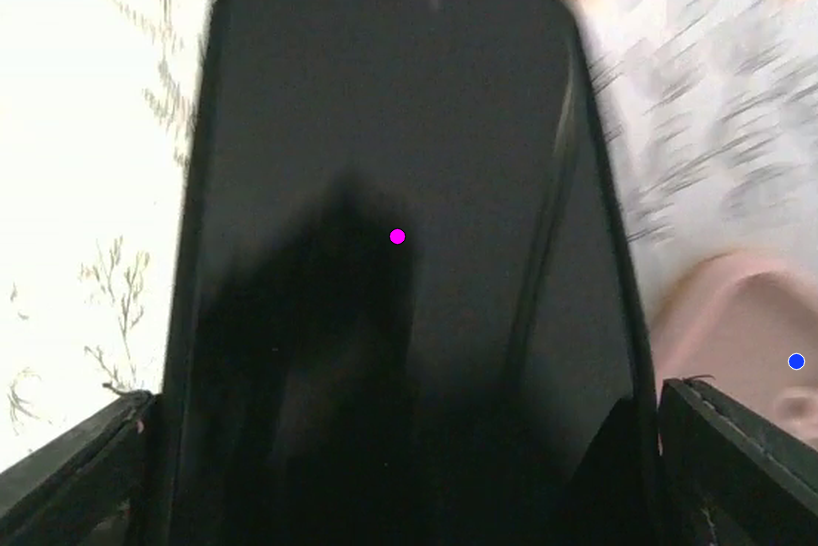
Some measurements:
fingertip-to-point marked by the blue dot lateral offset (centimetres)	9.6 to the right
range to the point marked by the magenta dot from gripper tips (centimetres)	5.0
